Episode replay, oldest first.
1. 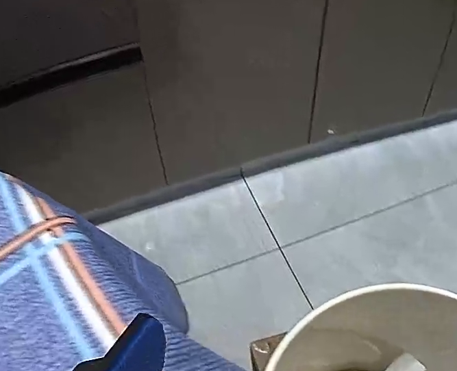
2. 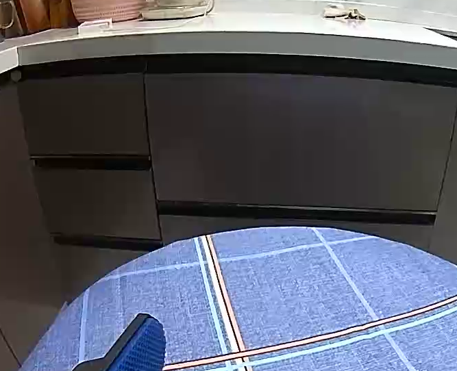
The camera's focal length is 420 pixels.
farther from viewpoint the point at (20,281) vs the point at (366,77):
the point at (20,281)
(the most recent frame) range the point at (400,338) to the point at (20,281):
94.6 centimeters
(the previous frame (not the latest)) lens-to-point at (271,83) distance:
80.5 centimeters
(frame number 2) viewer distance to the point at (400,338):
38.9 centimeters
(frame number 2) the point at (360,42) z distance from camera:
77.3 centimeters
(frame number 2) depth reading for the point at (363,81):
81.0 centimeters
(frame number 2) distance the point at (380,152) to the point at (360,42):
24.9 centimeters
